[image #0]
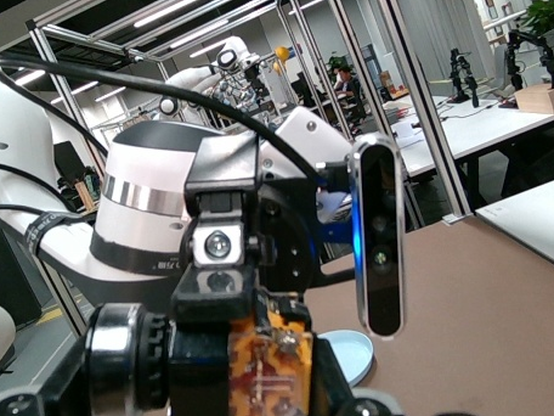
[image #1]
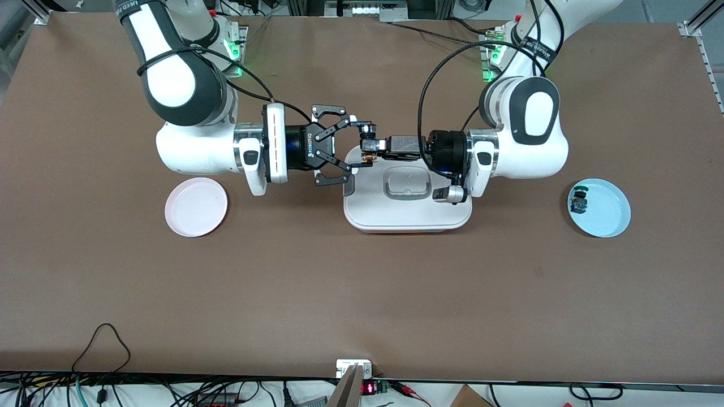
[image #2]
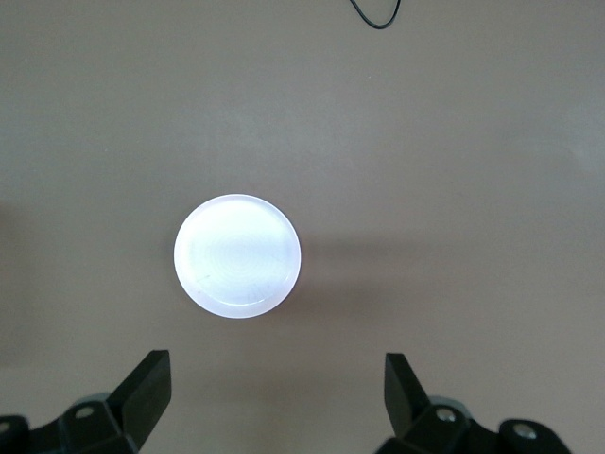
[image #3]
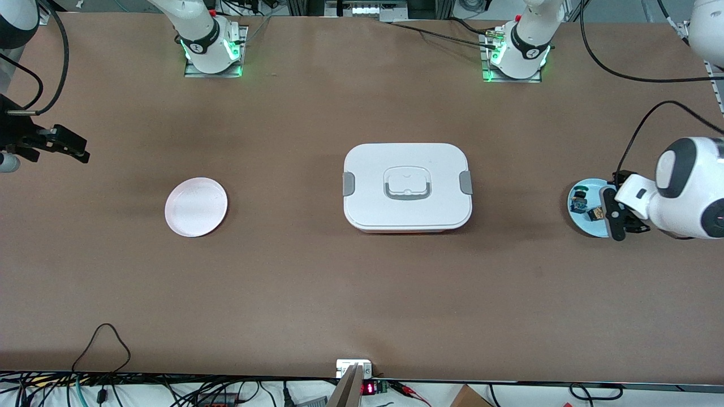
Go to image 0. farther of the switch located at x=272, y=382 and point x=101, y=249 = point x=101, y=249
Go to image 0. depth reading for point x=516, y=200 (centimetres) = 131.5
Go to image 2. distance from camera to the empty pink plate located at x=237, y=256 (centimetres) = 54.9
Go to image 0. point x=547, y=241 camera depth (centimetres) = 105.9
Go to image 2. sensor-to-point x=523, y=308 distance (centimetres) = 57.4
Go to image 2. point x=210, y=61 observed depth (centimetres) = 52.3
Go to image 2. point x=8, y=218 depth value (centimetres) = 53.7
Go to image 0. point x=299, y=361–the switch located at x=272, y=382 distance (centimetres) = 0.9
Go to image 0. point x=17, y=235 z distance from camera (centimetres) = 40.3
